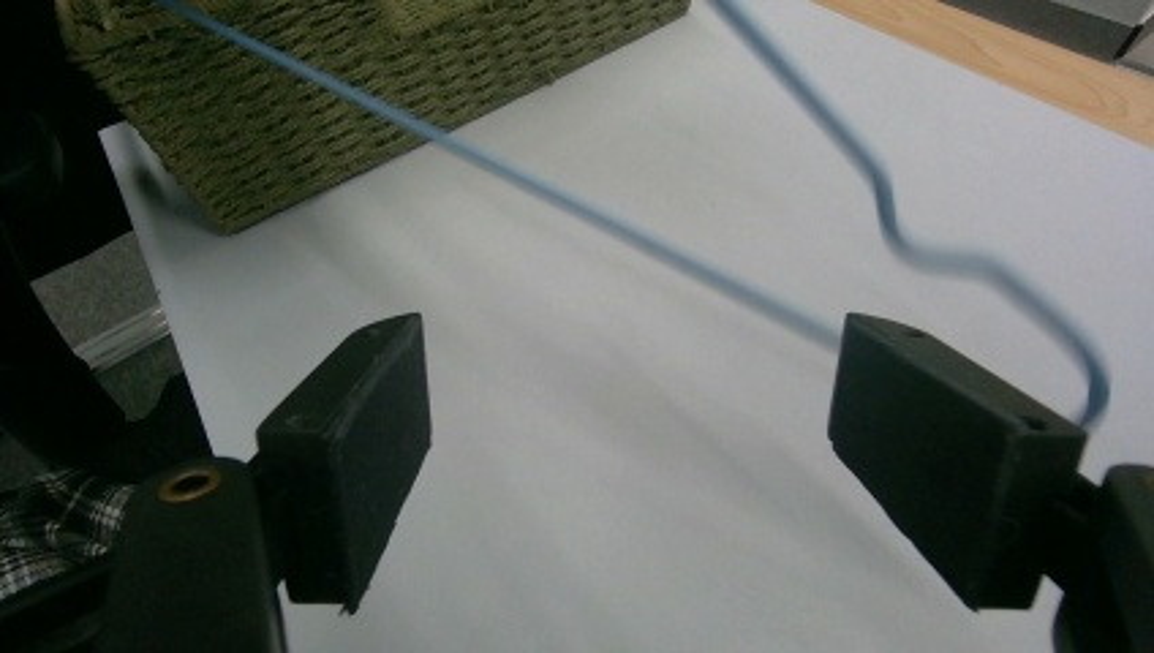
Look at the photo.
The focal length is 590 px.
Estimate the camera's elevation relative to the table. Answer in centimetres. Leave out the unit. 25.0
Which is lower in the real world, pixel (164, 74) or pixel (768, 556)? pixel (768, 556)
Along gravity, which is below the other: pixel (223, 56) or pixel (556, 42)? pixel (556, 42)
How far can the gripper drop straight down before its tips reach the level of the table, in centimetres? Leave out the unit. 15.3
